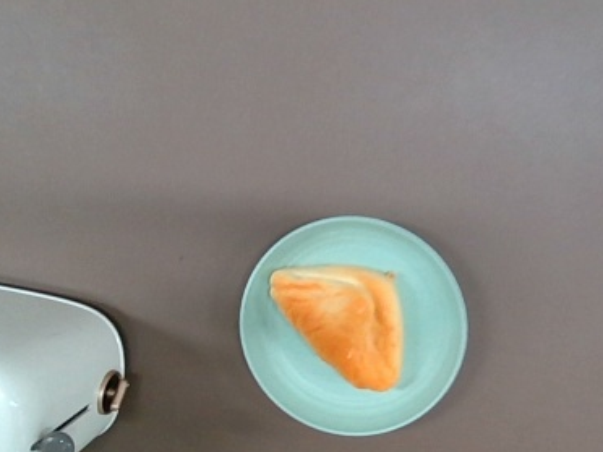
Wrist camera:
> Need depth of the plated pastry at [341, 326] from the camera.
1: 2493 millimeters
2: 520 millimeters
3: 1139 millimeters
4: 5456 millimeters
2
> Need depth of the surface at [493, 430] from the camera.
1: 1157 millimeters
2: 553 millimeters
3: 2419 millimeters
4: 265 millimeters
2
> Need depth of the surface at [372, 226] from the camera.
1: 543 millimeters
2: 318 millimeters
1
